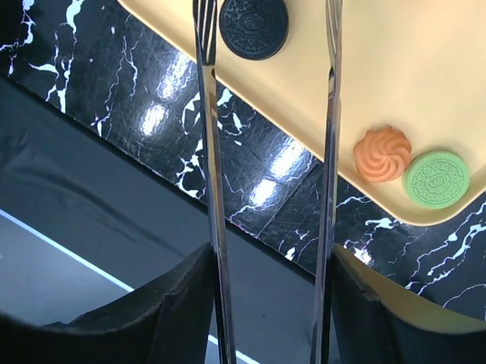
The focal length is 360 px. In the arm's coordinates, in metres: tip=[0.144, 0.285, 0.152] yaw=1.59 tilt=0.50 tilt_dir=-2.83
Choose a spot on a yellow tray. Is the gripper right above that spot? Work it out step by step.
Yellow tray: pixel (453, 64)
Spot straight below the gripper: (301, 159)
Offset right in the picture ≈ 0.100 m
Offset up in the picture ≈ 0.071 m
Picture right, in the arm's axes = (cos(yaw), sin(yaw)) = (cos(1.59), sin(1.59)) = (-0.019, 1.000)
Picture up, in the arm's axes = (-sin(yaw), cos(yaw)) = (-1.000, -0.019)
Move = offset right × picture right + offset up × picture up = 0.100 × (-0.019, 1.000) + 0.071 × (-1.000, -0.019) = (-0.073, 0.099) m
New position = tip + move = (0.144, 0.285) + (-0.073, 0.099) = (0.071, 0.384) m
Distance to move = √((-0.073)² + 0.099²) = 0.123 m
Lined up (within 0.02 m)? 0.123 ≥ 0.02, so no
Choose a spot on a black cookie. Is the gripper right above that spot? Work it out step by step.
Black cookie: pixel (254, 11)
Spot straight below the gripper: (301, 159)
Offset right in the picture ≈ -0.030 m
Offset up in the picture ≈ 0.103 m
Picture right, in the arm's axes = (cos(yaw), sin(yaw)) = (cos(1.59), sin(1.59)) = (-0.019, 1.000)
Picture up, in the arm's axes = (-sin(yaw), cos(yaw)) = (-1.000, -0.019)
Move = offset right × picture right + offset up × picture up = -0.030 × (-0.019, 1.000) + 0.103 × (-1.000, -0.019) = (-0.102, -0.032) m
New position = tip + move = (0.144, 0.285) + (-0.102, -0.032) = (0.042, 0.253) m
Distance to move = √((-0.102)² + (-0.032)²) = 0.107 m
Lined up (within 0.02 m)? 0.107 ≥ 0.02, so no
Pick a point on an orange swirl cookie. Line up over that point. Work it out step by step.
Orange swirl cookie: pixel (383, 153)
Spot straight below the gripper: (301, 159)
Offset right in the picture ≈ 0.059 m
Offset up in the picture ≈ 0.012 m
Picture right, in the arm's axes = (cos(yaw), sin(yaw)) = (cos(1.59), sin(1.59)) = (-0.019, 1.000)
Picture up, in the arm's axes = (-sin(yaw), cos(yaw)) = (-1.000, -0.019)
Move = offset right × picture right + offset up × picture up = 0.059 × (-0.019, 1.000) + 0.012 × (-1.000, -0.019) = (-0.013, 0.059) m
New position = tip + move = (0.144, 0.285) + (-0.013, 0.059) = (0.131, 0.344) m
Distance to move = √((-0.013)² + 0.059²) = 0.060 m
Lined up to begin with (within 0.02 m)? 0.060 ≥ 0.02, so no
